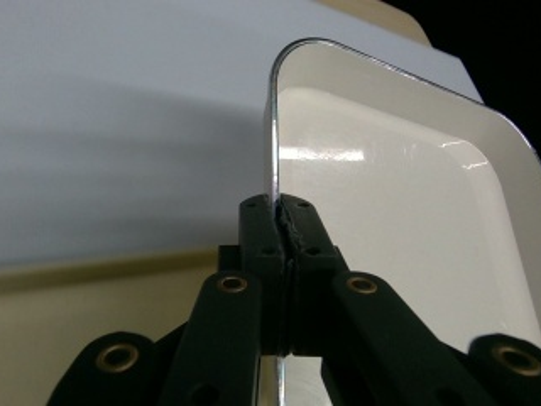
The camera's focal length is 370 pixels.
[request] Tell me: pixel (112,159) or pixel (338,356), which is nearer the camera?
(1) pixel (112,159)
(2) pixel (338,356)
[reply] 2
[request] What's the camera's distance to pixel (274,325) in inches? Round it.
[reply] 3 inches.
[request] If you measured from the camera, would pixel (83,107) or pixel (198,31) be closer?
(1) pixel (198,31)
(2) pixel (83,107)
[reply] 2
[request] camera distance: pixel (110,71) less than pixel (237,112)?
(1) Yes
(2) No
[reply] 1
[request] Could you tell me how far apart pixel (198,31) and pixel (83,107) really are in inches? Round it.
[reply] 4 inches.
